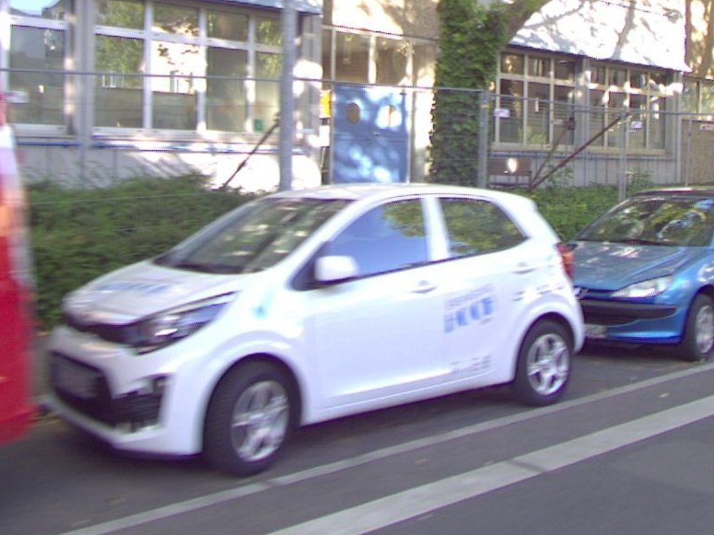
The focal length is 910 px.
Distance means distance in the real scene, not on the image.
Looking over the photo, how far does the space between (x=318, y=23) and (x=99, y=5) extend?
4107 mm

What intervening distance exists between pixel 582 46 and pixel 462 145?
8.68 m

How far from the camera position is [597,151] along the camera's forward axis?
21.8 m

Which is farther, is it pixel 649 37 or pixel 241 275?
pixel 649 37

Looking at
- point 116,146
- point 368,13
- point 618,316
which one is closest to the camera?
point 618,316

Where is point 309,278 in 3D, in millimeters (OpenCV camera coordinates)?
(-266, 55, 5054)

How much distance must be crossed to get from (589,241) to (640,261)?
836mm

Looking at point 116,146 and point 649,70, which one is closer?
point 116,146

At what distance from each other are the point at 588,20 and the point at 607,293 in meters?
15.0

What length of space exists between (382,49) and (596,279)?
13512 millimetres

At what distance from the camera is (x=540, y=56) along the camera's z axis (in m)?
22.1

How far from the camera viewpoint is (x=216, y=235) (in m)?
5.73

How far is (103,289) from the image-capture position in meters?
5.13

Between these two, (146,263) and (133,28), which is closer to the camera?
(146,263)

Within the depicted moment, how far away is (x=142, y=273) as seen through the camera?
5.15 m

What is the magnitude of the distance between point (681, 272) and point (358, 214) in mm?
3591

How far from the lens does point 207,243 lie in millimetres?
5673

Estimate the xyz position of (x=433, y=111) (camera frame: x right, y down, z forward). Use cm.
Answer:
(116, -229, 1384)

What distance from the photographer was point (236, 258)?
533cm

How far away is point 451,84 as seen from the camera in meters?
13.3

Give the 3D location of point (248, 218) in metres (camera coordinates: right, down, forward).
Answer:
(-0.69, -0.30, 5.77)

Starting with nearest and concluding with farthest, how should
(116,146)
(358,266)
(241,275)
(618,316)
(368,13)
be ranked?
(241,275) < (358,266) < (618,316) < (116,146) < (368,13)

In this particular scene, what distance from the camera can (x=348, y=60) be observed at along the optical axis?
21339 mm
